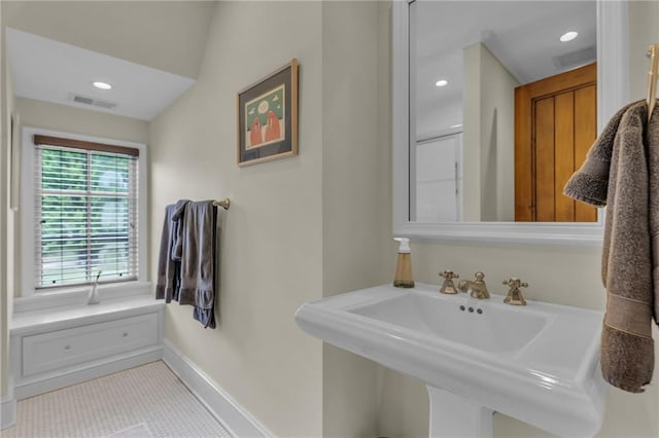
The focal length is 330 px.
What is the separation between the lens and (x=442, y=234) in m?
1.32

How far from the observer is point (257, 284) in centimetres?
168

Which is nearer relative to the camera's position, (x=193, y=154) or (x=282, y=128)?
(x=282, y=128)

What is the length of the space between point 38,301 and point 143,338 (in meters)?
0.82

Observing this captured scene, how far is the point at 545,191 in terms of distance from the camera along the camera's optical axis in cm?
110

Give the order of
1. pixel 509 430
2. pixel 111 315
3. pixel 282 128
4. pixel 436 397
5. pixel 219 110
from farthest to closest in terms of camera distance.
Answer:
pixel 111 315, pixel 219 110, pixel 282 128, pixel 509 430, pixel 436 397

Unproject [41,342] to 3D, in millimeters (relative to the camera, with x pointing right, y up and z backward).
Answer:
(-1961, -845, -2262)

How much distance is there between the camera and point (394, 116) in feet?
4.79

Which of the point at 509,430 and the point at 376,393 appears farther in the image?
the point at 376,393

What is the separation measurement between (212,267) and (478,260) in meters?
1.45

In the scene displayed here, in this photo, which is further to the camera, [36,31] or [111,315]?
[111,315]

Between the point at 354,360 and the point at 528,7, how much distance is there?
1.49 m

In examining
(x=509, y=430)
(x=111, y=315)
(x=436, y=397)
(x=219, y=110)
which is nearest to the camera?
(x=436, y=397)

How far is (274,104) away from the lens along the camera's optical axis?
5.10ft

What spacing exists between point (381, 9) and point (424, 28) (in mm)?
253

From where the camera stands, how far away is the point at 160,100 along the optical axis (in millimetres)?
2613

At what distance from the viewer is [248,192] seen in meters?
1.75

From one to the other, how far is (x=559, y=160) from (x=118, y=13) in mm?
2271

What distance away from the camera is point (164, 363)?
2.70 metres

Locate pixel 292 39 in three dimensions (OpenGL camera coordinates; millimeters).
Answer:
(-161, 791, -1461)

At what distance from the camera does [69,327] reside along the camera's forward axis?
237 centimetres

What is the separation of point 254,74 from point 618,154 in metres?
1.53

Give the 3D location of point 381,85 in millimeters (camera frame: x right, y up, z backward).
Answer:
(241, 618, -1537)
